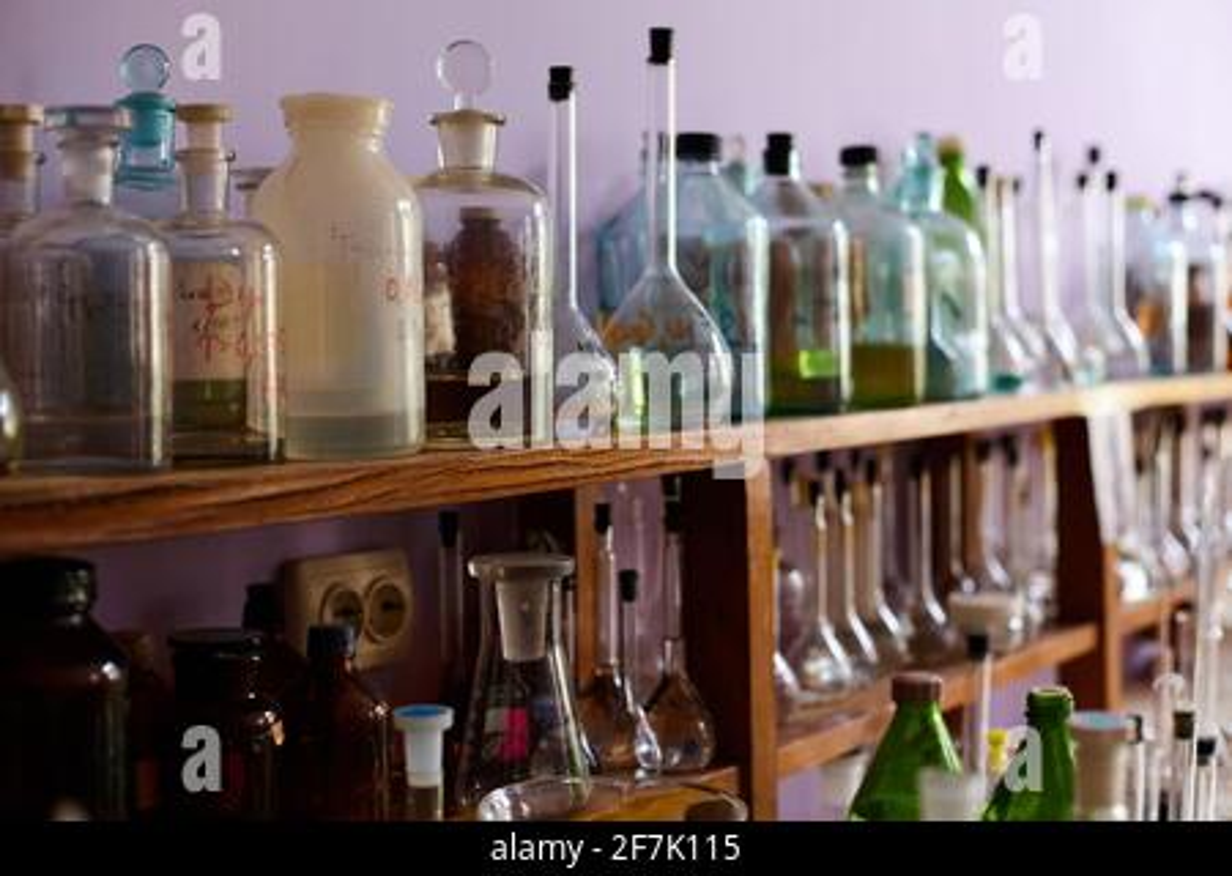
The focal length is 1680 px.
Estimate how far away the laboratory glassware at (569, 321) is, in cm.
124.2
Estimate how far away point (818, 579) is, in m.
1.64
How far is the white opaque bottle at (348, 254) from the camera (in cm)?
99.4
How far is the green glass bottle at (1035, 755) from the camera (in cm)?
129.6
